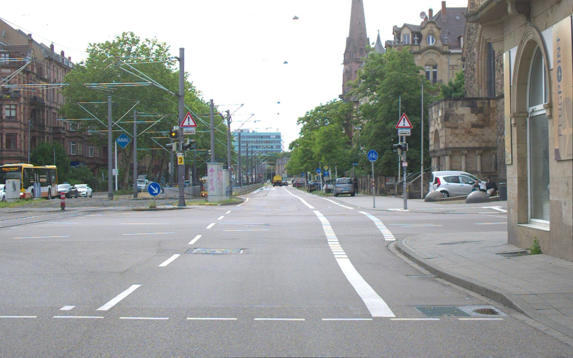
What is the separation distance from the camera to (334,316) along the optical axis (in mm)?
11103

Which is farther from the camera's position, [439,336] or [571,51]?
[571,51]

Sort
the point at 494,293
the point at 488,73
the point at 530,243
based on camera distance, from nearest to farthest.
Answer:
the point at 494,293
the point at 530,243
the point at 488,73

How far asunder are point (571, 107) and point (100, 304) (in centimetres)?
836

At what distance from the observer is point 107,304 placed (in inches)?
473

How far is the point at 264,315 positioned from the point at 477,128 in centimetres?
6086

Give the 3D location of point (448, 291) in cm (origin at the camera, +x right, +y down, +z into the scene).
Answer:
(224, 157, 1394)

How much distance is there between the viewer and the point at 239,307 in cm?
1186

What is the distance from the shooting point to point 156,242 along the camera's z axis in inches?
922

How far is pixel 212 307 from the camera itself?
11850mm

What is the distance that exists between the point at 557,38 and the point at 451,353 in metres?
9.72

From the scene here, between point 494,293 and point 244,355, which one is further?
point 494,293

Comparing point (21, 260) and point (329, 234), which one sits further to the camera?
point (329, 234)

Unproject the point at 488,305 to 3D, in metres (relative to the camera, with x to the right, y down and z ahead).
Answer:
(2.42, 1.53, 12.14)

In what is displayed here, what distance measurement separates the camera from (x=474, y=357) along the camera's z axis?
27.9 feet

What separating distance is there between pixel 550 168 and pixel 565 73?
3.25 metres

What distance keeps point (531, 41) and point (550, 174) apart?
2.56 m

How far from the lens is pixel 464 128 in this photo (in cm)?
7039

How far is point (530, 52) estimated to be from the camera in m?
19.0

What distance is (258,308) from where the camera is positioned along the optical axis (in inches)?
461

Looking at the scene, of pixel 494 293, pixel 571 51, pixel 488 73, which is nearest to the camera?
pixel 494 293

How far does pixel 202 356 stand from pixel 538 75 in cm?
1257

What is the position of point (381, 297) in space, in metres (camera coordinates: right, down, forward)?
(1.25, 1.55, 13.11)
